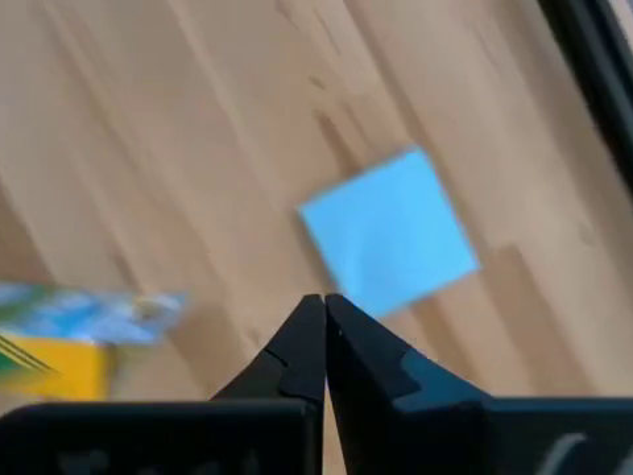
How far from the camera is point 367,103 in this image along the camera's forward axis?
24.7cm

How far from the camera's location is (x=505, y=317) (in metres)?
0.259

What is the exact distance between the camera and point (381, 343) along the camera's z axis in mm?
77

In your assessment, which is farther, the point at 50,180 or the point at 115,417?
the point at 50,180

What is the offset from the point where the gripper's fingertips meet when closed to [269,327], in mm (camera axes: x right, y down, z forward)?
(-31, 34, 141)

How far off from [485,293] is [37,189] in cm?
27.0

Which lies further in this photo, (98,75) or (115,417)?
(98,75)

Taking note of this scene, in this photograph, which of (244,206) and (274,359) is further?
(244,206)

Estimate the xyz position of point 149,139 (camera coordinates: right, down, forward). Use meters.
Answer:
(-0.097, -0.057, 0.241)

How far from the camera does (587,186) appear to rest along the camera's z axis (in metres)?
0.257

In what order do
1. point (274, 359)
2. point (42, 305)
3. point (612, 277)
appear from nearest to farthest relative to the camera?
point (274, 359)
point (42, 305)
point (612, 277)

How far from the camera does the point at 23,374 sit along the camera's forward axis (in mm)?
172

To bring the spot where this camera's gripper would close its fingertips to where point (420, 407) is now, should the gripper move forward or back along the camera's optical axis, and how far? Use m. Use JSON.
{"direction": "back", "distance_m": 0.054}

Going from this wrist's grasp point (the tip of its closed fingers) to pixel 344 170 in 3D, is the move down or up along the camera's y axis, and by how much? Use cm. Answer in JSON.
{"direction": "up", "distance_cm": 5.7}

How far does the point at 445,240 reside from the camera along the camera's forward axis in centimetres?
24.9

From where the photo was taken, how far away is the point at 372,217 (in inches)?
9.72

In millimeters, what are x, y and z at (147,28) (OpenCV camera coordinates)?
(-97, -120, 237)

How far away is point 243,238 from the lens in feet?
0.810

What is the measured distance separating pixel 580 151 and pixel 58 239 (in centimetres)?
30.8

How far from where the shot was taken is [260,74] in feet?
0.796

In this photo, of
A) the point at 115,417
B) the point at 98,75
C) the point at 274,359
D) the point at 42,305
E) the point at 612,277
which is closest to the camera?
the point at 115,417

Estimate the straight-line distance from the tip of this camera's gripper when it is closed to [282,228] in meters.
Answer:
0.143

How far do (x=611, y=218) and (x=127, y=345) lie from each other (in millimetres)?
274

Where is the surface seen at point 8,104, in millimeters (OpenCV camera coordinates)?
(-179, -77, 235)

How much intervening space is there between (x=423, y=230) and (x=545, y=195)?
74 millimetres

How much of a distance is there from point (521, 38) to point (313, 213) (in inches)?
6.08

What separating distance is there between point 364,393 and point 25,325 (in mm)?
177
